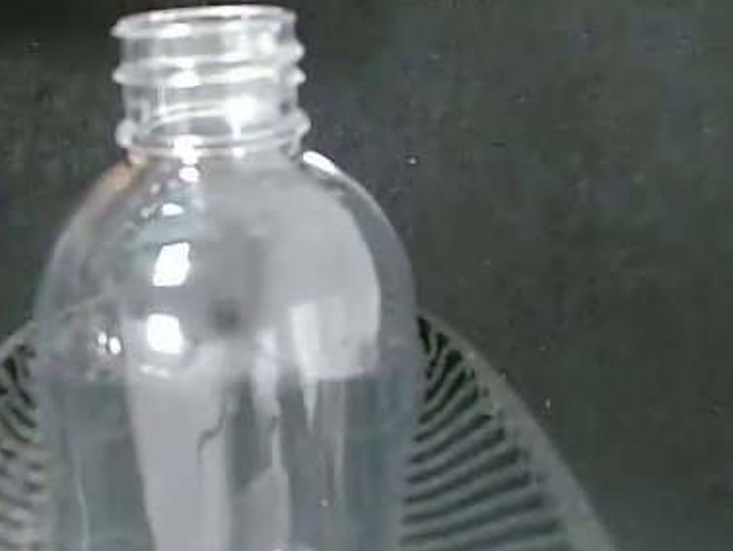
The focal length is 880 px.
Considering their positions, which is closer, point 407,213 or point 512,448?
point 512,448

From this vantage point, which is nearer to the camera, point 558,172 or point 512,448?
point 512,448

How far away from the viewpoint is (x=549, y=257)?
0.20 metres

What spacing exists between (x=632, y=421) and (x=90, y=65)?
0.476ft

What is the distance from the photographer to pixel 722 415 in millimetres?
202

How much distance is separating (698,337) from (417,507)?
0.357ft

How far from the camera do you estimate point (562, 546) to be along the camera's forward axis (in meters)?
0.11

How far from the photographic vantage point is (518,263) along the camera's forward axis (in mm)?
204

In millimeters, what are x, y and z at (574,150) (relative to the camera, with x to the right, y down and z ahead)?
(48, -29, 209)

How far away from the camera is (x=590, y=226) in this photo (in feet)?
0.68

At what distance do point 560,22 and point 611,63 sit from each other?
0.050ft

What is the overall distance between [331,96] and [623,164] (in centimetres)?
6.9

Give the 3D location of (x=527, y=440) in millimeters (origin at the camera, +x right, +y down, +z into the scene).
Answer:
(22, 22, 126)

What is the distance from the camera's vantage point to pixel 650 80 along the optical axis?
0.701 feet

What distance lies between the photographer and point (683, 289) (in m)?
0.21

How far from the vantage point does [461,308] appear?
0.20m
